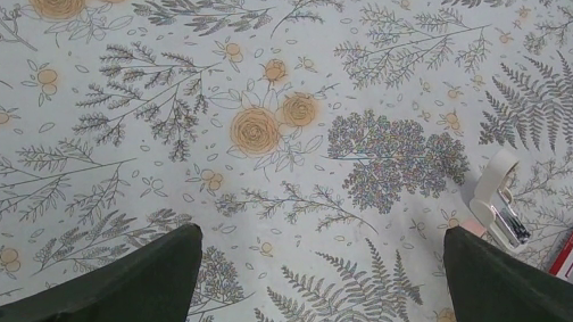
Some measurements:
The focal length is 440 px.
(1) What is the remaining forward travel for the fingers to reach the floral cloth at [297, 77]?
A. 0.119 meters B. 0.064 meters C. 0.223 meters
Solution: C.
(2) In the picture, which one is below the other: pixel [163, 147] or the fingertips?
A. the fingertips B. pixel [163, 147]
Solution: A.
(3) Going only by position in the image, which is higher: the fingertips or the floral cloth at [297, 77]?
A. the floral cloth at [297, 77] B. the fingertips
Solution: A.
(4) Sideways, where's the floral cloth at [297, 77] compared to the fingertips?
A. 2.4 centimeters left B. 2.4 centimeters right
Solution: A.
